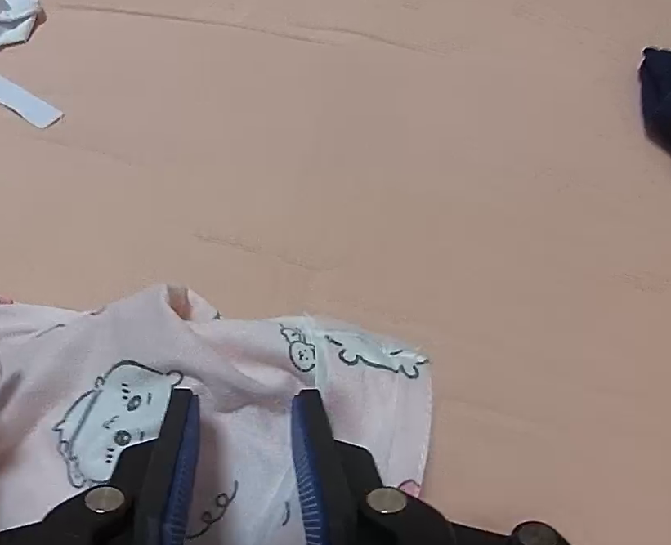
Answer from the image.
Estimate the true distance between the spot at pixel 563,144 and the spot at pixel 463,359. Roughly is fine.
0.15 m

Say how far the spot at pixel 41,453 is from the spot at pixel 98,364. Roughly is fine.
0.03 m

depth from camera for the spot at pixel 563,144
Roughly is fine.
0.26 m

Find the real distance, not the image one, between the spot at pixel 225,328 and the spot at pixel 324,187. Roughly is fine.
0.10 m

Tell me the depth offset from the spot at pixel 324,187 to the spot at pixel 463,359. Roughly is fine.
-0.03 m

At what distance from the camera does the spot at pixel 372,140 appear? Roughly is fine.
0.24 m

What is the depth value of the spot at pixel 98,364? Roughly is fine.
0.13 m

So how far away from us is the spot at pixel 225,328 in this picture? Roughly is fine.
0.14 m

